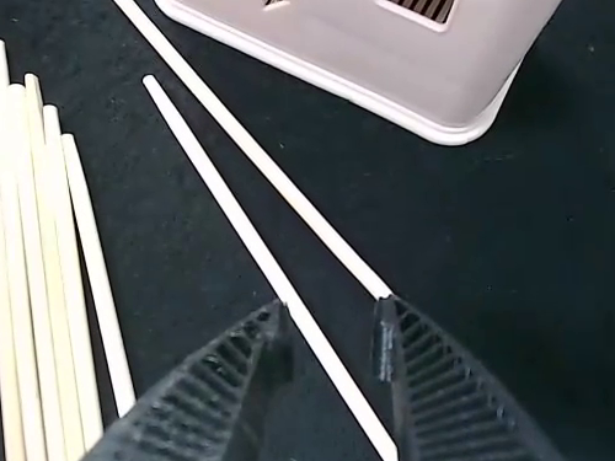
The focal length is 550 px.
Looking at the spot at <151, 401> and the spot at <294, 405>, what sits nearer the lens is the spot at <151, 401>.
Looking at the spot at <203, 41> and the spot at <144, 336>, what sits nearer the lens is the spot at <144, 336>.
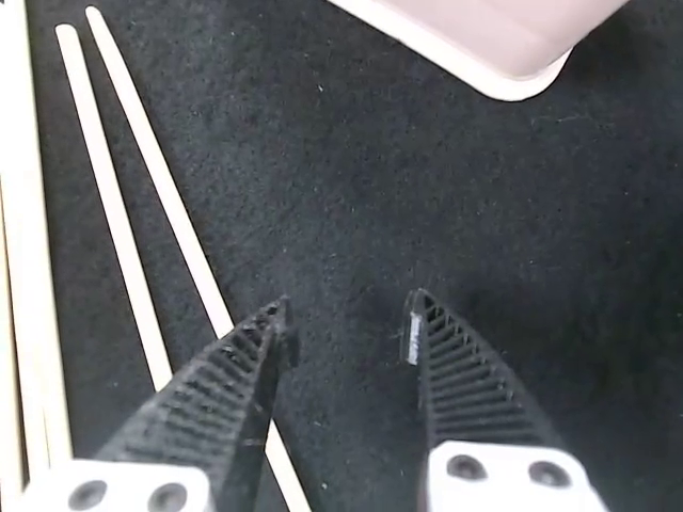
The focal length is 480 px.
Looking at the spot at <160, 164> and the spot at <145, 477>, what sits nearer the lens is the spot at <145, 477>.
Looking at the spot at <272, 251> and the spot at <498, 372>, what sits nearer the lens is the spot at <498, 372>.
